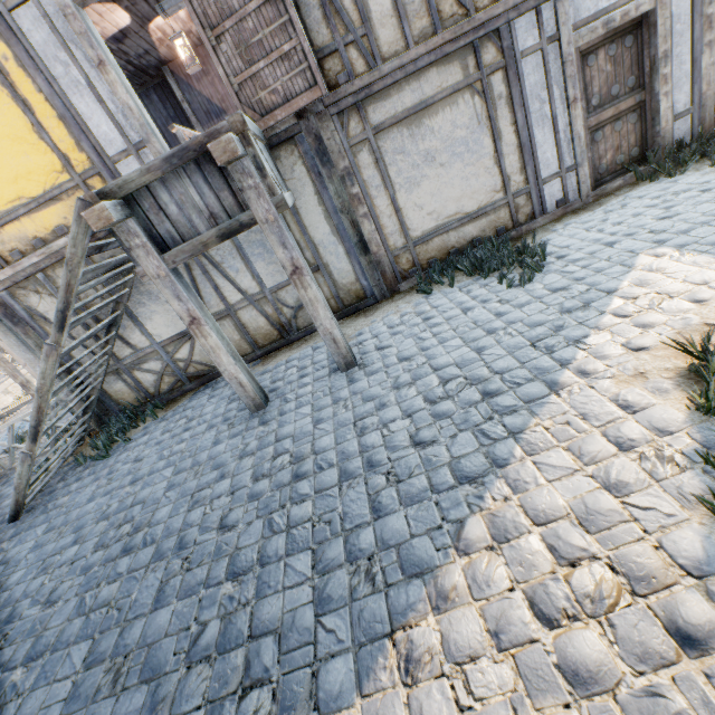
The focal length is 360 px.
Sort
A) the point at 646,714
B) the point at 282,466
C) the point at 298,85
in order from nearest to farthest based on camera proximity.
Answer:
the point at 646,714 → the point at 282,466 → the point at 298,85

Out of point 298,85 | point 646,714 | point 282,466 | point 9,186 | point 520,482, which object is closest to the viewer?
point 646,714

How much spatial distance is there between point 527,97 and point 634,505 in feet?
19.1

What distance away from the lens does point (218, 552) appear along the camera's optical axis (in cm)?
313

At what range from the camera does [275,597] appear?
2553 mm

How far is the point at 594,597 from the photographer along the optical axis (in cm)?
181

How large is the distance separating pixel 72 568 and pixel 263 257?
4.65 m

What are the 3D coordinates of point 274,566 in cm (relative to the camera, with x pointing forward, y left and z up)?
(276, 64, -162)

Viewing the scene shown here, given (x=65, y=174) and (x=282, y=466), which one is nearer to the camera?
(x=282, y=466)

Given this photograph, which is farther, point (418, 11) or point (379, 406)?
point (418, 11)

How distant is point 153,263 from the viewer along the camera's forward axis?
3959mm

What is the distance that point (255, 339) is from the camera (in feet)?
21.3

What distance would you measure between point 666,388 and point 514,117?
4.78m

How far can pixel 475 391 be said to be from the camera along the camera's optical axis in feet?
11.2

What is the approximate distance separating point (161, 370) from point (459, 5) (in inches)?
283

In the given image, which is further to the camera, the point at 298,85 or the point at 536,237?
the point at 536,237

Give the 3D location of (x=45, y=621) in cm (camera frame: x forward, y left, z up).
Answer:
(334, 292, -247)

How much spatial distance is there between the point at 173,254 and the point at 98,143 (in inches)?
102

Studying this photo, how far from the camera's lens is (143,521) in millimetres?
3988

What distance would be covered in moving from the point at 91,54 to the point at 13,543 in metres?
6.47

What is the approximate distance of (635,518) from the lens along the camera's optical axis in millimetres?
2010

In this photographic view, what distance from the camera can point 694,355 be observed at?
265 centimetres

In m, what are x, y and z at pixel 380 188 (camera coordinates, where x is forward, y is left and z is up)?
(5.64, -0.36, 2.67)
